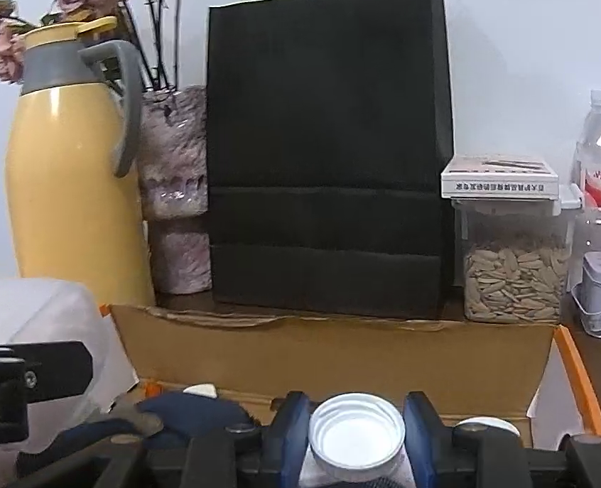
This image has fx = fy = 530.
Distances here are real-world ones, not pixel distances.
point (x=99, y=27) → point (x=208, y=362) length ... 32.3 centimetres
point (x=486, y=131) depth (from camera) ... 54.4 centimetres
point (x=208, y=362) depth ... 37.3 centimetres
depth reading for point (x=546, y=241) ... 43.7 centimetres
point (x=99, y=27)-point (x=5, y=91) closer to camera ... Point (x=99, y=27)
point (x=548, y=70) to point (x=546, y=241) straight line ... 20.0 centimetres
further back: point (x=111, y=472) or point (x=548, y=70) ... Point (x=548, y=70)
